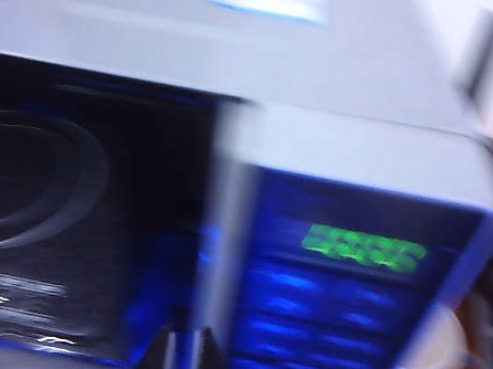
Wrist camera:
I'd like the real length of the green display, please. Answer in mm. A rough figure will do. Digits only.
36
